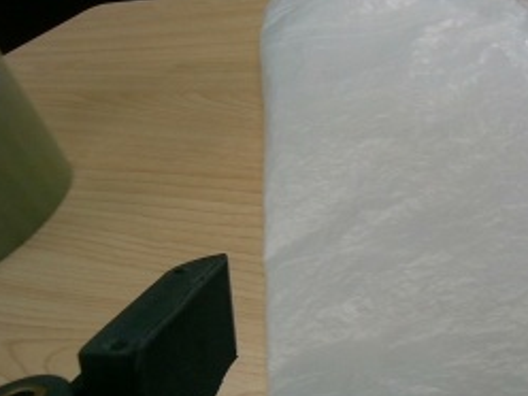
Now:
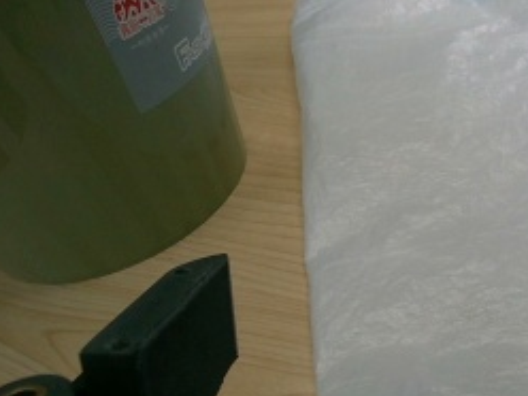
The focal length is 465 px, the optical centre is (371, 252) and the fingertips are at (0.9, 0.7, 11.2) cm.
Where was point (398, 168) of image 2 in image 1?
[358, 164]
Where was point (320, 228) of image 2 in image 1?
[279, 228]
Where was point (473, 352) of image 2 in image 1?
[424, 343]
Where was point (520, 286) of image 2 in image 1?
[473, 275]
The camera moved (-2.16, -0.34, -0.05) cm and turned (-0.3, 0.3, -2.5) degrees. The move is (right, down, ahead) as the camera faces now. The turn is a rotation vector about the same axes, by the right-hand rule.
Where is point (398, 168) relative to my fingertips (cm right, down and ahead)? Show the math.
Same point in image 1: (358, 164)
Lens distortion: small
With the camera's turn undone = (358, 164) rotated by (0.3, -0.3, 2.5) degrees = (359, 161)
Disparity in x = 359 - 398 = -39 px
Pixels from centre = 359 - 371 = -12 px
Depth = (focal length * move right - pixels from centre * move ahead) / disparity = (465 * (-2.16) - (-12) * (-0.05)) / (-39) = (-1004.4 - 0.6) / (-39) = -1005 / (-39) = 25.8 cm
Right of the camera = (x - centre x) * depth / focal length = (398 - 371) * 25.8 / 465 = 1.5 cm
Down from the camera = (y - centre y) * depth / focal length = (168 - 252) * 25.8 / 465 = -4.7 cm
From the fingertips = (right, down, depth) - fingertips = (1.5, -4.7, 25.8) - (0.9, 0.7, 11.2) = (0.6, -5.4, 14.6) cm
If I closed now, would that point be between the fingertips? no
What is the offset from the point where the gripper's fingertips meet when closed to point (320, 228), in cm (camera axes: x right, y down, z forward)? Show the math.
Same point in image 1: (279, 228)
Lens distortion: small
With the camera's turn undone = (279, 228) rotated by (0.3, -0.3, 2.5) degrees = (278, 221)
Disparity in x = 278 - 320 = -42 px
Pixels from centre = 278 - 371 = -93 px
Depth = (focal length * move right - pixels from centre * move ahead) / disparity = (465 * (-2.16) - (-93) * (-0.05)) / (-42) = (-1004.4 - 4.65) / (-42) = -1009.05 / (-42) = 24.0 cm
Right of the camera = (x - centre x) * depth / focal length = (320 - 371) * 24.0 / 465 = -2.6 cm
Down from the camera = (y - centre y) * depth / focal length = (228 - 252) * 24.0 / 465 = -1.2 cm
From the fingertips = (right, down, depth) - fingertips = (-2.6, -1.2, 24.0) - (0.9, 0.7, 11.2) = (-3.5, -1.9, 12.8) cm
If I closed now, would that point be between the fingertips? no
